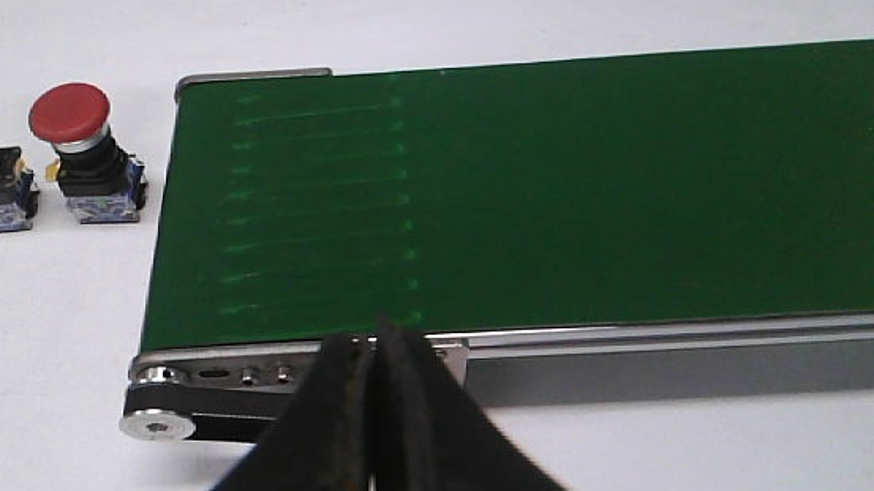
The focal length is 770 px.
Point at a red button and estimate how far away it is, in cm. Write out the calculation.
Position in the image: (71, 111)
Edges: (30, 113), (108, 113)
Apparent size = 108 − 30 = 78 px
True size ≈ 3.7 cm
Depth = focal length × true size ÷ apparent size = 770 × 3.7 ÷ 78 = 36.5 cm
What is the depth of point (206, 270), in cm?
32.6
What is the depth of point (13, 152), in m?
0.412
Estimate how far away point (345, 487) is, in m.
0.074
